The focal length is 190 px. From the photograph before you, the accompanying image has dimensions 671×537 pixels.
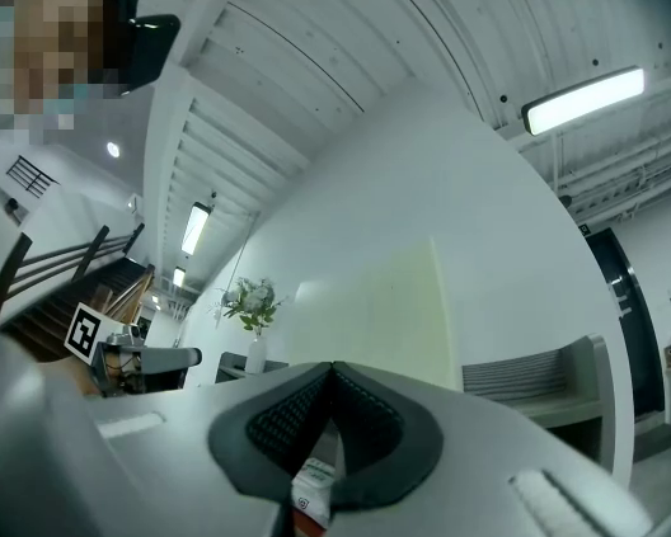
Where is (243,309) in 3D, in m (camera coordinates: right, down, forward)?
(-0.293, 0.130, 0.569)

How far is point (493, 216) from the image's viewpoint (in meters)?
0.293

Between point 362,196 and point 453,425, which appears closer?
point 453,425

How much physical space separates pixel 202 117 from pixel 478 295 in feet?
7.110

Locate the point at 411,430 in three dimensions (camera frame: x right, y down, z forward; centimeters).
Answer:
(2.1, 4.6, 4.3)

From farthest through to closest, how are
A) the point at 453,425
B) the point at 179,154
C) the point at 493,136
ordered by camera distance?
the point at 179,154, the point at 493,136, the point at 453,425

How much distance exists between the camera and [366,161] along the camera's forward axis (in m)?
0.757

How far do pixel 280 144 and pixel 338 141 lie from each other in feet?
1.413

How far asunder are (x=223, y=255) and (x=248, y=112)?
2608 millimetres

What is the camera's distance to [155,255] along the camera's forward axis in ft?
9.802

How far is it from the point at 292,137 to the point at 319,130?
225 mm

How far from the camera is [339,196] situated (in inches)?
31.13

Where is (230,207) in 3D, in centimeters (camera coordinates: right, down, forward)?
(-129.7, -75.7, 214.3)

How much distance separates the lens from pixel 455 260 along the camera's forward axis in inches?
12.68

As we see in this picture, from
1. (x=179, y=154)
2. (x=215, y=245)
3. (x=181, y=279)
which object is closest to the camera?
(x=179, y=154)

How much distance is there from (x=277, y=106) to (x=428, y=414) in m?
1.756

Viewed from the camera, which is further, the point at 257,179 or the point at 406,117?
the point at 257,179

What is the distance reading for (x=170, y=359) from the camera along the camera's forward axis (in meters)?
0.175

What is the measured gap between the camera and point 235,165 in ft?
5.425

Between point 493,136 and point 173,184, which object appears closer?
point 493,136

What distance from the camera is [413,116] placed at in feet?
2.153

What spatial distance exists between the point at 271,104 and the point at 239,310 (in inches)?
59.29

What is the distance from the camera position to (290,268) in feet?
2.727
